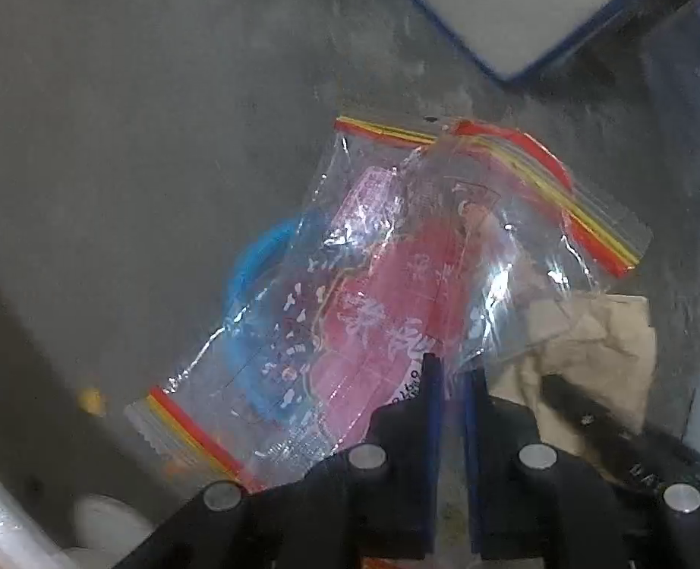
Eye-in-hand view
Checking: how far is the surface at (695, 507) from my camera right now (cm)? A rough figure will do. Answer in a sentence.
The camera's distance to the surface at (695, 507) comes out to 5 cm.
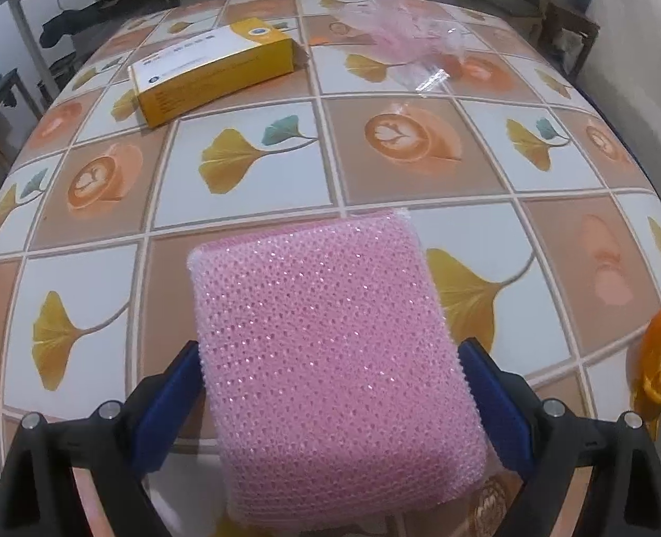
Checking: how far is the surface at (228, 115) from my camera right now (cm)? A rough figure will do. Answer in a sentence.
The camera's distance to the surface at (228, 115) comes out to 18 cm.
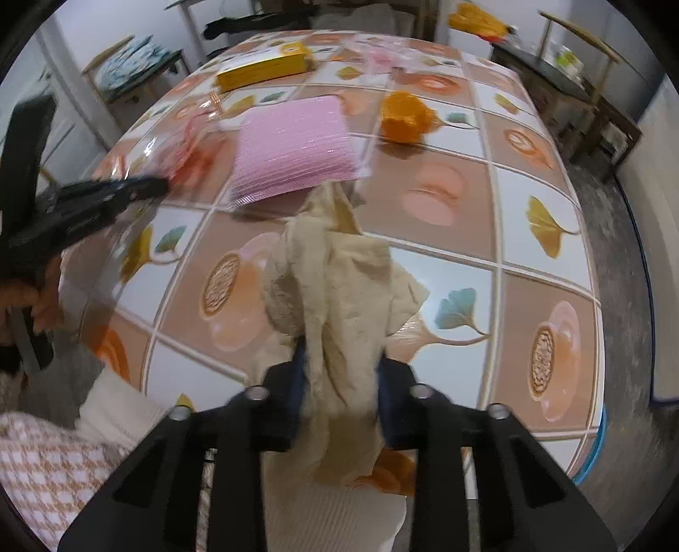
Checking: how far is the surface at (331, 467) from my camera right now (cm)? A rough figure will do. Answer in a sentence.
The camera's distance to the surface at (331, 467) comes out to 10 cm.
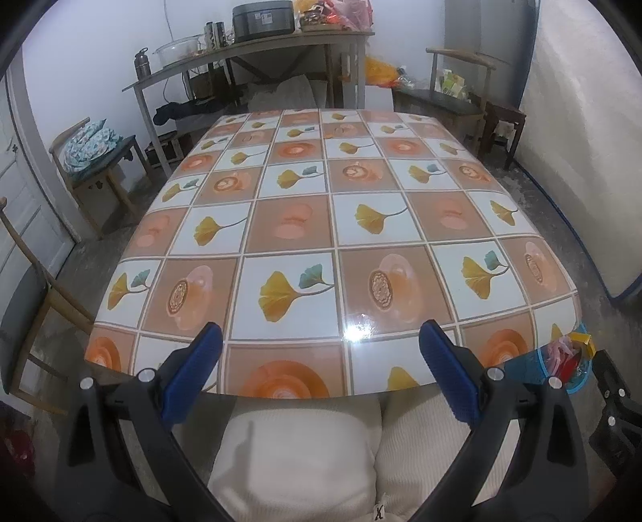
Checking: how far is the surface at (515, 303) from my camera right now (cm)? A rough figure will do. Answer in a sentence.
The camera's distance to the surface at (515, 303) comes out to 19 cm.
